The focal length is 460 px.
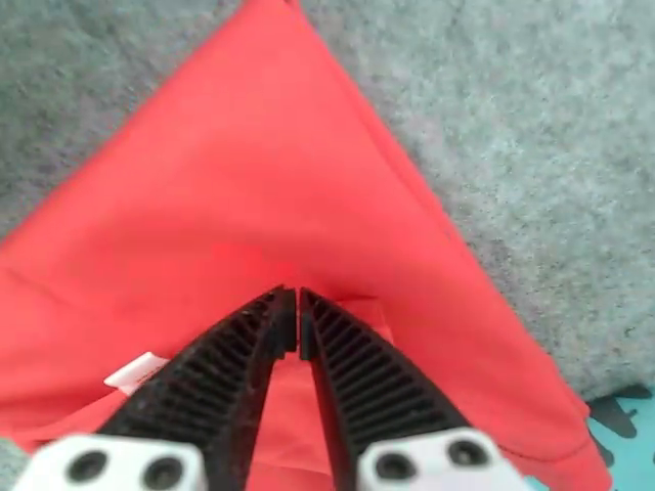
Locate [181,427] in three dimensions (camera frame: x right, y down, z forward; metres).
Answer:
(-0.025, 0.034, 0.084)

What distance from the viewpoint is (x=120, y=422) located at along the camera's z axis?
8.3 cm

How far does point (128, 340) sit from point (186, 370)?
5.6cm

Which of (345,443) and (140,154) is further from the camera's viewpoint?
(140,154)

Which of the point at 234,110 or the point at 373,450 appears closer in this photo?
the point at 373,450

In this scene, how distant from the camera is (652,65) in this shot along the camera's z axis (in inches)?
4.77

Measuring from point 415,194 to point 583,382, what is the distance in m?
0.10

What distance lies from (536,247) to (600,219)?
0.02 metres

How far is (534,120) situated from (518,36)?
23 millimetres

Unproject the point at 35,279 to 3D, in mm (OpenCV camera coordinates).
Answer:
(-81, 11, 131)

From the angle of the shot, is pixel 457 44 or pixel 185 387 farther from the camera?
pixel 457 44

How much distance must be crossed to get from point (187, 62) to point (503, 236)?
103mm

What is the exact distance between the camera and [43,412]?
0.478 feet

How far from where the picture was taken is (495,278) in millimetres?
151

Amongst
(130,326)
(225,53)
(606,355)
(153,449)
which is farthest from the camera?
(606,355)

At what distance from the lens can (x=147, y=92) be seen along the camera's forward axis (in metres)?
0.13

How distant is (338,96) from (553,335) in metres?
0.11

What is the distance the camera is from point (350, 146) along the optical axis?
12.5cm

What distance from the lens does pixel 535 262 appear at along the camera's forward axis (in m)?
0.15

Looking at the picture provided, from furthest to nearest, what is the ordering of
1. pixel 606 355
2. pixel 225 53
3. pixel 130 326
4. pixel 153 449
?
1. pixel 606 355
2. pixel 130 326
3. pixel 225 53
4. pixel 153 449

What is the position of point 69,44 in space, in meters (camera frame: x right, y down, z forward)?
(-0.066, -0.051, 0.121)

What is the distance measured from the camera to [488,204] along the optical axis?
0.457ft

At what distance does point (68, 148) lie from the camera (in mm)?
134
